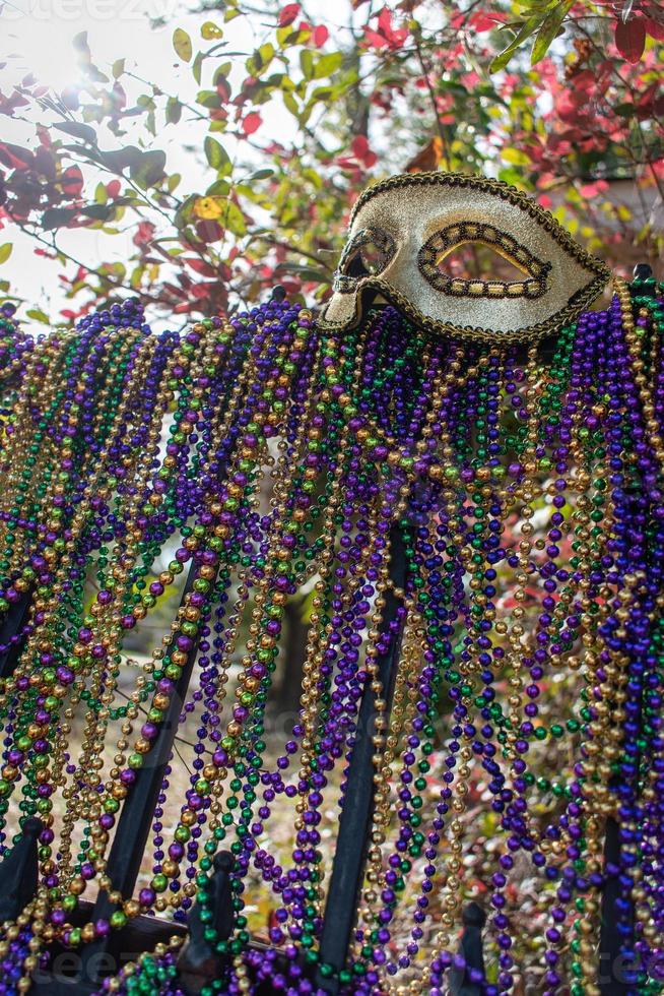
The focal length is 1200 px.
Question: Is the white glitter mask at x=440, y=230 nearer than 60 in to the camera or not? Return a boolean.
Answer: true

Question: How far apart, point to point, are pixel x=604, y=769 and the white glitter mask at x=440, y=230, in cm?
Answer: 27.5 cm

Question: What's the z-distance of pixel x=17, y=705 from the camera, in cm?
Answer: 62.7 cm

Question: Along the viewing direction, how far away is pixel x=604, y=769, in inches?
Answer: 21.0 in

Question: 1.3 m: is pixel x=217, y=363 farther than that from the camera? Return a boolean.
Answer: false

